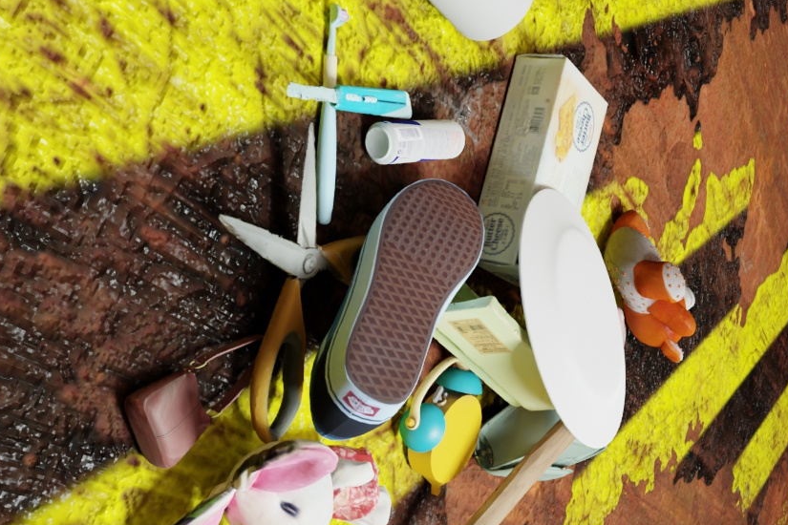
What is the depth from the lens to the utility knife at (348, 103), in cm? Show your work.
Edge pixels: (286, 93), (411, 105)
True size across the view ≈ 9.0 cm
Apparent size = √((411 - 286)² + (105 - 93)²) = 126 px
Focal length ≈ 880 px
Depth = focal length × true size / apparent size = 880 × 9.0 / 126 = 62.9 cm
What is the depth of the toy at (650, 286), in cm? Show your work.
Edge pixels: (611, 230), (683, 357)
True size across the view ≈ 18.0 cm
Apparent size = √((683 - 611)² + (357 - 230)²) = 146 px
Depth = focal length × true size / apparent size = 880 × 18.0 / 146 = 108.5 cm
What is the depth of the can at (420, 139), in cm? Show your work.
Edge pixels: (364, 143), (465, 140)
True size across the view ≈ 8.1 cm
Apparent size = √((465 - 364)² + (143 - 140)²) = 101 px
Depth = focal length × true size / apparent size = 880 × 8.1 / 101 = 70.6 cm
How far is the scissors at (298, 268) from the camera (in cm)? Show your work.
Edge pixels: (310, 125), (262, 441)
True size across the view ≈ 23.1 cm
Apparent size = √((310 - 262)² + (441 - 125)²) = 320 px
Depth = focal length × true size / apparent size = 880 × 23.1 / 320 = 63.5 cm
